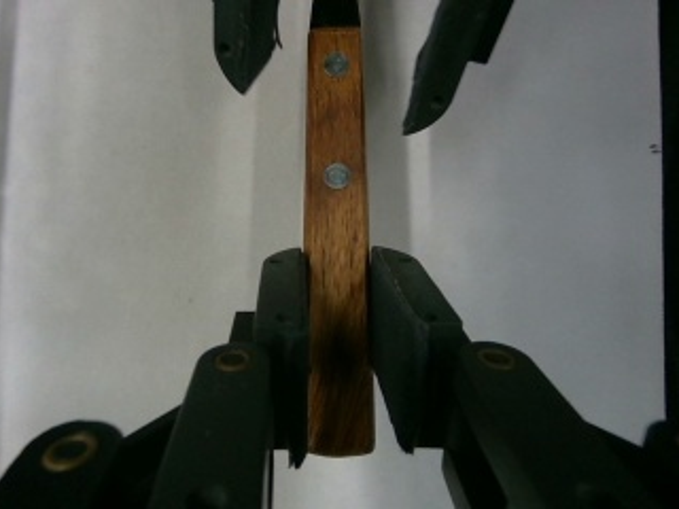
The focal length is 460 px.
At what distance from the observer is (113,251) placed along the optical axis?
153 millimetres

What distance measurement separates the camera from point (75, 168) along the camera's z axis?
0.156m

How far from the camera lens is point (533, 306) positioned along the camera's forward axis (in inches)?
5.61

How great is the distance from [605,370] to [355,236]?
0.321 feet

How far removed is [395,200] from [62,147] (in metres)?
0.120

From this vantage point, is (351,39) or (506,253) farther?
(506,253)

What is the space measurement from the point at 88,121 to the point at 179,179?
0.042 metres

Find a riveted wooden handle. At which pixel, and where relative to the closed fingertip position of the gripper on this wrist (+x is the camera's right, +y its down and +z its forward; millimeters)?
(338, 202), offset (0, -17, -26)

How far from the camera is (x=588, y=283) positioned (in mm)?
142

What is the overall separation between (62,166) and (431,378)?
151mm

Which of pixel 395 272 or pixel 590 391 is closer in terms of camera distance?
pixel 395 272

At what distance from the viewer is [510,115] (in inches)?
5.80

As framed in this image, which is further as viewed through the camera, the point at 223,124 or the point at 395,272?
the point at 223,124

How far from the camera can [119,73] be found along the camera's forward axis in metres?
0.158

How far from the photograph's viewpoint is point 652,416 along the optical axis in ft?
0.452

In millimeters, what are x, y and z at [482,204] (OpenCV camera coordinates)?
(44, -15, 146)

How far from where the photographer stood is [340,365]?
84 millimetres

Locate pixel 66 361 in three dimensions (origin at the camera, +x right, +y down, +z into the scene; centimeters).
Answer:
(-9.4, 3.7, 15.1)
